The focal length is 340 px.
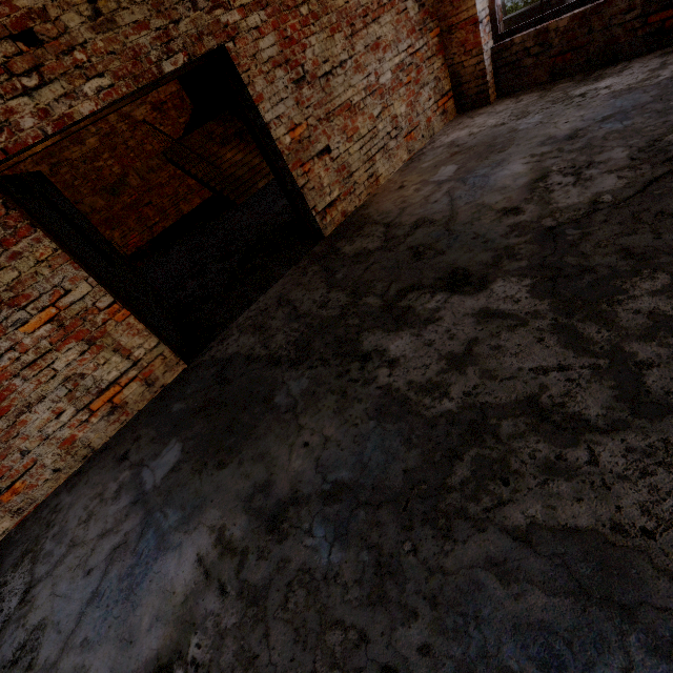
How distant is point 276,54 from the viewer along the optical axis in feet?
11.9

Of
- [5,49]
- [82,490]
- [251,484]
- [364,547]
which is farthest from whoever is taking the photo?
[82,490]

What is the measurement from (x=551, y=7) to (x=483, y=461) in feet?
57.0

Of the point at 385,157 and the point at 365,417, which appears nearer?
the point at 365,417

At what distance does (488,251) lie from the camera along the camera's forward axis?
2.79 meters

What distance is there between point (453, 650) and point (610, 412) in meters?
1.20

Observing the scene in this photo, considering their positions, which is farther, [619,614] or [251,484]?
[251,484]

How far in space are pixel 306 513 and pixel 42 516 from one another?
2.70 meters

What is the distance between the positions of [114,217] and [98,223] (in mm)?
476

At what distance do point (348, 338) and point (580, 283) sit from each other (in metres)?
1.64

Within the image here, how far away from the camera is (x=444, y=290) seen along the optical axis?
106 inches

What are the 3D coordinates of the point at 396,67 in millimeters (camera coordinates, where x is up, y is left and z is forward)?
(3799, -855, 4758)

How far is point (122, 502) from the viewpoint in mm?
2617

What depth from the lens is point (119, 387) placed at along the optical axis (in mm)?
3330

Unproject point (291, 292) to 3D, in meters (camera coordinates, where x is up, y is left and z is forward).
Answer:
(0.50, 0.51, 3.85)

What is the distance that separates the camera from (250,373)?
307 centimetres

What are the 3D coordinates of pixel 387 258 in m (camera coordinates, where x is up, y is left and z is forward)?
(0.80, -0.52, 3.45)

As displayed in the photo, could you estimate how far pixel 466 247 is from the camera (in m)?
2.97

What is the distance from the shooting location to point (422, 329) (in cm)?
249

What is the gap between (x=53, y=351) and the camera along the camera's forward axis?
9.62ft

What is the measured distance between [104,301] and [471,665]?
3.56 metres

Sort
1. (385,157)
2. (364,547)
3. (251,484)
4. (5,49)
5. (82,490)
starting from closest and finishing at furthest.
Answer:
(364,547)
(251,484)
(5,49)
(82,490)
(385,157)

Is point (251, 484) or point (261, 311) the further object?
point (261, 311)
